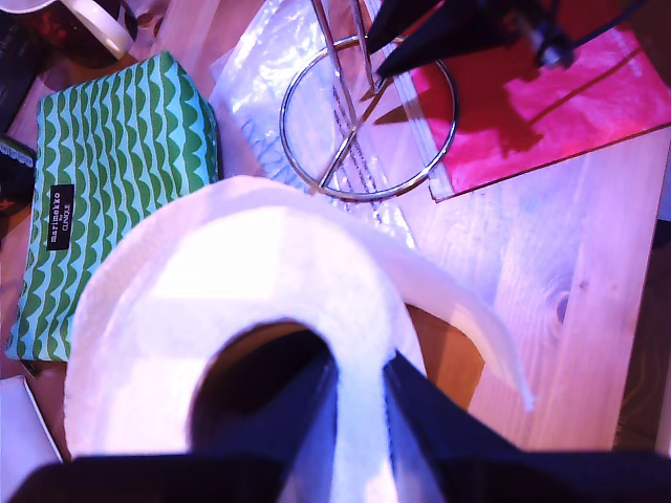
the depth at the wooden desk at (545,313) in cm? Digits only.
30.9
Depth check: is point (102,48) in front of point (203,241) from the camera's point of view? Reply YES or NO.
NO.
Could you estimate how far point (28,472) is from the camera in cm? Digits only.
30.6
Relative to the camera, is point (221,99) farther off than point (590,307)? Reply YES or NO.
YES.
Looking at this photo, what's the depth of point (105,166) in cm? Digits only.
35.8
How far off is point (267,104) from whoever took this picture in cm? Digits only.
37.9
